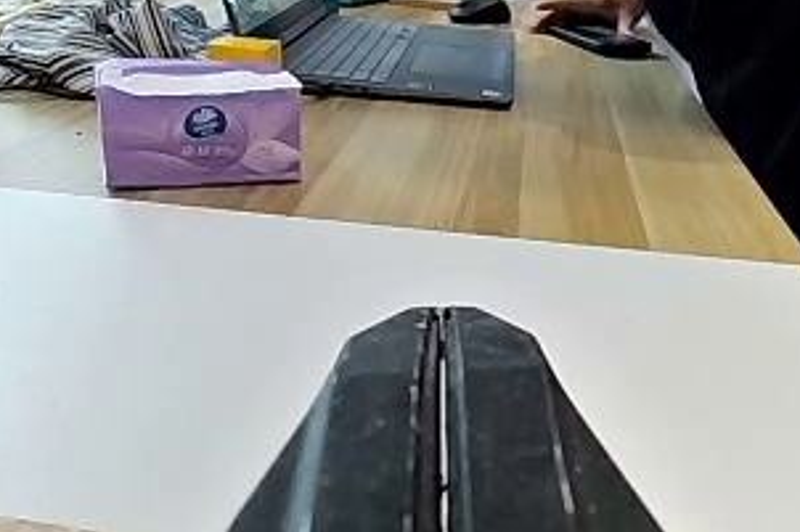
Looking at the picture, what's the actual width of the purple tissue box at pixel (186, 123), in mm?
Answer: 119 millimeters
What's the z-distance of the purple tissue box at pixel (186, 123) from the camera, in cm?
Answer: 50.2 centimeters
